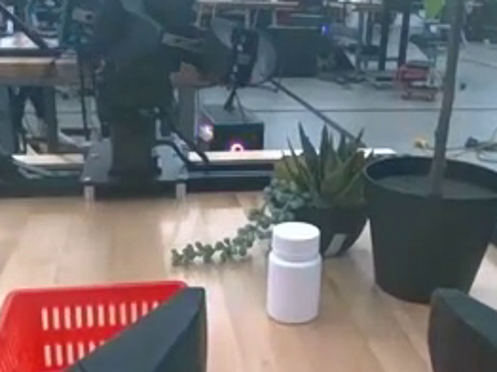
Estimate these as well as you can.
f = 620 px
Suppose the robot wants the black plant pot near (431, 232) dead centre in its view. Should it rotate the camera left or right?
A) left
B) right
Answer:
B)
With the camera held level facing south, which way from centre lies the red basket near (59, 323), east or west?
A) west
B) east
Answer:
B)
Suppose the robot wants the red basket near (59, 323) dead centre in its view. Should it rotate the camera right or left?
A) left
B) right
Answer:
A)
